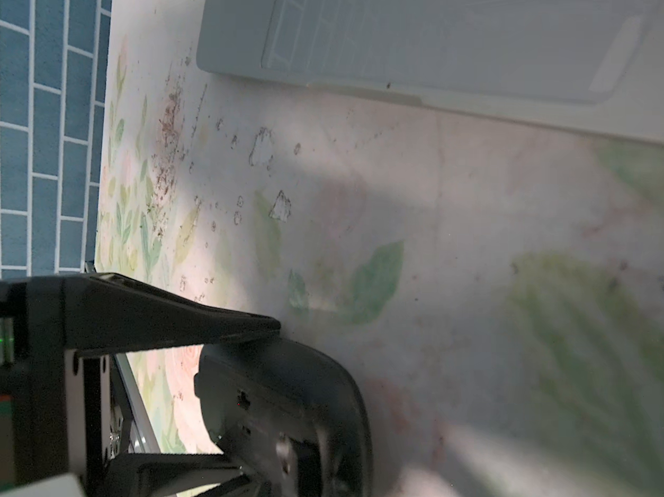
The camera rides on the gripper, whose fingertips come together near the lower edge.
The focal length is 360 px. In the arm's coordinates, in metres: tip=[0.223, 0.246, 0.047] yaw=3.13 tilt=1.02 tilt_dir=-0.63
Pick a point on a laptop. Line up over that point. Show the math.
Laptop: at (494, 45)
Where the gripper would land: (355, 472)
Offset right in the image ~ 0.039 m
Offset up in the image ~ 0.108 m
Image right, in the arm's axes = (cos(yaw), sin(yaw)) = (cos(3.13), sin(3.13)) = (-1.000, 0.012)
Image up, in the arm's axes = (-sin(yaw), cos(yaw)) = (-0.012, -1.000)
Move = offset right * image right + offset up * image up = 0.039 * (-1.000, 0.012) + 0.108 * (-0.012, -1.000) = (-0.040, -0.108) m
Target = tip + move = (0.223, 0.246) + (-0.040, -0.108) = (0.183, 0.138) m
Length of the move = sqrt((-0.040)**2 + (-0.108)**2) = 0.115 m
Lined up to begin with (within 0.02 m)? 0.115 >= 0.02, so no
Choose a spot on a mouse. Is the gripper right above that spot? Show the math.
Mouse: at (307, 396)
Where the gripper would land: (355, 472)
Offset right in the image ~ -0.016 m
Offset up in the image ~ 0.020 m
Image right, in the arm's axes = (cos(yaw), sin(yaw)) = (cos(3.13), sin(3.13)) = (-1.000, 0.012)
Image up, in the arm's axes = (-sin(yaw), cos(yaw)) = (-0.012, -1.000)
Move = offset right * image right + offset up * image up = -0.016 * (-1.000, 0.012) + 0.020 * (-0.012, -1.000) = (0.016, -0.020) m
Target = tip + move = (0.223, 0.246) + (0.016, -0.020) = (0.239, 0.226) m
Length of the move = sqrt(0.016**2 + (-0.020)**2) = 0.026 m
Lined up (within 0.02 m)? 0.026 >= 0.02, so no
